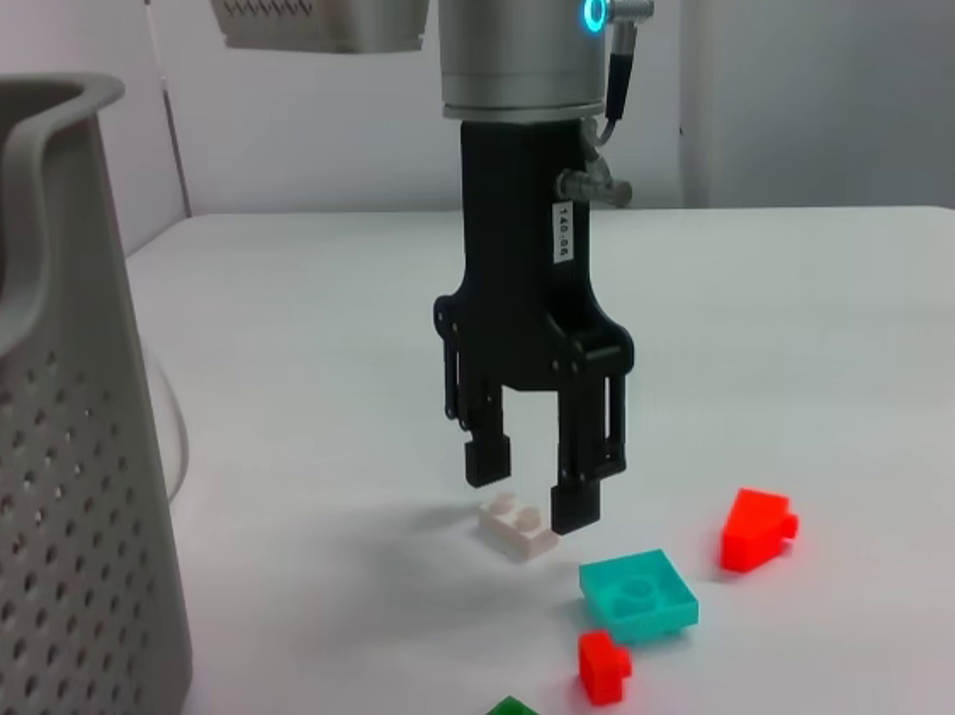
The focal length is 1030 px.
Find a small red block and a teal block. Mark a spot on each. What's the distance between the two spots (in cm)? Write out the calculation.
Small red block: pixel (762, 523), depth ≈ 37.8 cm
Teal block: pixel (636, 595), depth ≈ 35.1 cm
Offset in the image plane ≈ 5.3 cm
Depth offset = 37.8 − 35.1 = 2.7 cm
Distance = √(offset in the image plane² + depth offset²) = √(5.3² + 2.7²) = 5.9 cm
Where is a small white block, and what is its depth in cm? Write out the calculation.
Location: (519, 523)
Opposite edges: (488, 501), (551, 548)
Apparent size = √((551 − 488)² + (548 − 501)²) = 79 px
Real size ≈ 3.2 cm
Distance from the camera = focal length × real size ÷ apparent size = 1030 × 3.2 ÷ 79 = 41.7 cm
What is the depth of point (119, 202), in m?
0.736
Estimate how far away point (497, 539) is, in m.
0.403
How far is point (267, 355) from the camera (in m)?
0.573
